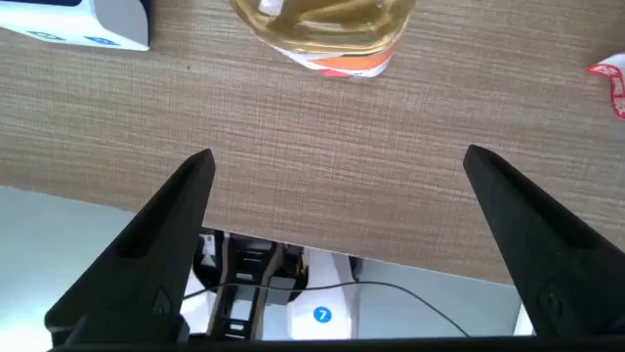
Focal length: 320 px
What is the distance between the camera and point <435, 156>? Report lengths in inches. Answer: Around 9.0 in.
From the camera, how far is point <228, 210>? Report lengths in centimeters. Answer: Around 25.7 cm.
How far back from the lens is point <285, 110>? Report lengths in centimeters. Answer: Around 23.5 cm.
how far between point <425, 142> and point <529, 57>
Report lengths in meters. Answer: Around 0.085 m.
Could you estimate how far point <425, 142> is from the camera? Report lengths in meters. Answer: Around 0.227 m.
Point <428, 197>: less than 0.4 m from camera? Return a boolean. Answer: True
